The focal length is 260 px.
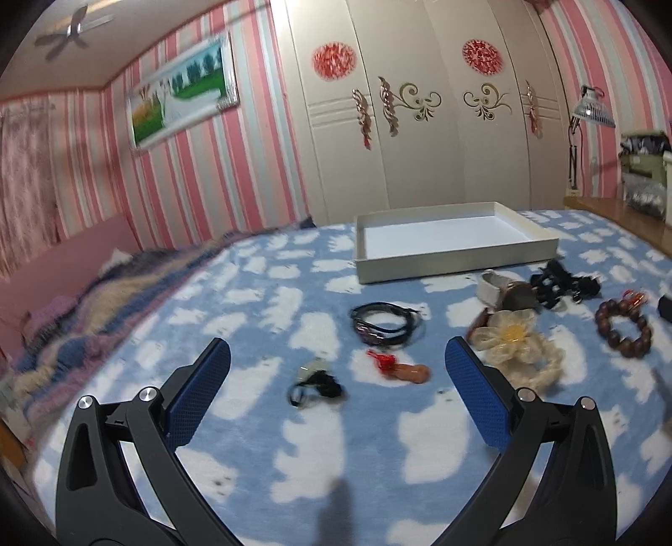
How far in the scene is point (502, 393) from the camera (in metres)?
0.064

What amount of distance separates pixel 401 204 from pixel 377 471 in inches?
48.42

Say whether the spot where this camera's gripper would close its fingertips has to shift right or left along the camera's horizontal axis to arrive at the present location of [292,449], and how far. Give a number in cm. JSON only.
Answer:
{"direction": "left", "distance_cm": 3.0}

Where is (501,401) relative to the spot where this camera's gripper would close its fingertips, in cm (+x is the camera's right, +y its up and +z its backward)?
(5.2, -0.7, 7.0)

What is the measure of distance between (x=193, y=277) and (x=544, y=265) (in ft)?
2.061

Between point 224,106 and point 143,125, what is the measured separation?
99.4cm

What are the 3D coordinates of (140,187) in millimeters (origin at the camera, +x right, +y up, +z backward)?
(-1989, 815, -2001)

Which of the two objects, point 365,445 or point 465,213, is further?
point 465,213

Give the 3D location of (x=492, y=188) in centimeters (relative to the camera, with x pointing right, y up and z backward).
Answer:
(80.3, 40.7, -111.0)

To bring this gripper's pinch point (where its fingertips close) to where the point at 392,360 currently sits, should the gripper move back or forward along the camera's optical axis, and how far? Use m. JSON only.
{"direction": "forward", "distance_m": 0.071}

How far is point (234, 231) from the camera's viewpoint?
166.9 cm

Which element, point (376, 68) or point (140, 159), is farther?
point (140, 159)

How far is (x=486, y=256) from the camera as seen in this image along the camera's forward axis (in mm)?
311

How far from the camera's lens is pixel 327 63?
3.192ft

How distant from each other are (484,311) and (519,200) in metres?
1.274

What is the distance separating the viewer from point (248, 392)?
20.2 centimetres

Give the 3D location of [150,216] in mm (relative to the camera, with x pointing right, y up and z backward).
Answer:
(-1881, 528, -2120)

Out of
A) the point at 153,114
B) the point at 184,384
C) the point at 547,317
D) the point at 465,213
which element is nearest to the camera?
the point at 184,384

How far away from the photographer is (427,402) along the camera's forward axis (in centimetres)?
16.6

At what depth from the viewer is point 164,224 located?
2142 millimetres

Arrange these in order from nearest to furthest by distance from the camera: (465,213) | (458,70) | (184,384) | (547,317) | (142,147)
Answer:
(184,384)
(547,317)
(465,213)
(458,70)
(142,147)

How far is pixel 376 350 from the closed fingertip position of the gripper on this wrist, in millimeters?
115

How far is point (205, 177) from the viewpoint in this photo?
1904 mm

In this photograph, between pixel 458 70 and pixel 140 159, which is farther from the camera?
pixel 140 159

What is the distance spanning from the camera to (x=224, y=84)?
1528mm

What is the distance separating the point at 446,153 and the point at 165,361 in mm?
1306

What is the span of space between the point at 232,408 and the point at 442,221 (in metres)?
0.515
